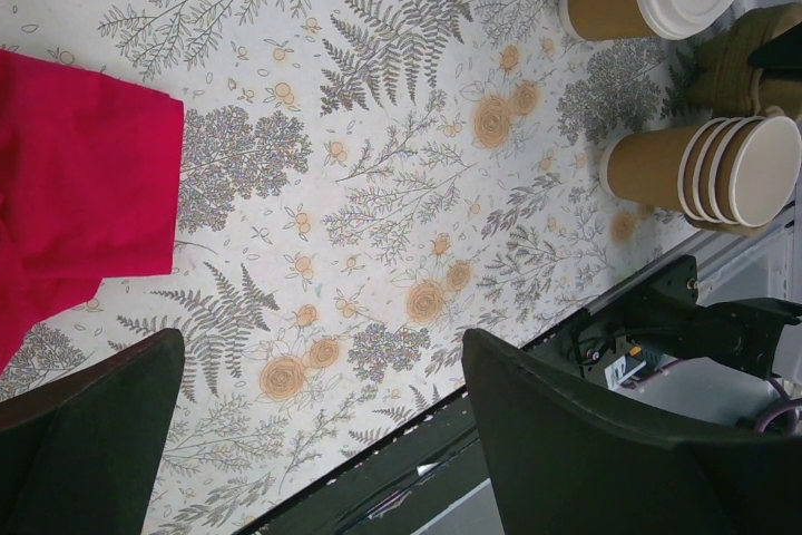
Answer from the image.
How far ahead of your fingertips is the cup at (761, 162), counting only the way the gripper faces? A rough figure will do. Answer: The fingertips would come level with the cup at (761, 162) after a forward move of 23 cm.
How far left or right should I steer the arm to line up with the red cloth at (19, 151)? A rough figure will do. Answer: I need to move sideways to line up with the red cloth, and the move is 18 cm to the left.
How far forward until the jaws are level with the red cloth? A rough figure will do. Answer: Projected onto the approach axis, the distance from the fingertips to the red cloth comes to 15 cm.
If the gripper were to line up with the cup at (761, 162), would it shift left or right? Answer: The side of the gripper that the cup at (761, 162) is on is the right.
